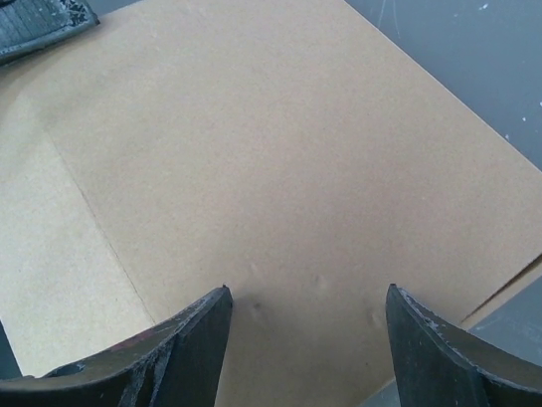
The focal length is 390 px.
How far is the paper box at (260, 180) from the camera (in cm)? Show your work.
Actual size: about 24.4 cm
Edge pixels: (19, 362), (416, 63)
Apparent size = sqrt((416 - 19)^2 + (362 - 63)^2) = 497 px
Distance from the camera = focal length * actual size / apparent size = 390 * 24.4 / 497 = 19.1 cm
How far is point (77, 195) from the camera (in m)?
0.188
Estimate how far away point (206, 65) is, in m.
0.220
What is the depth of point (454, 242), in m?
0.175
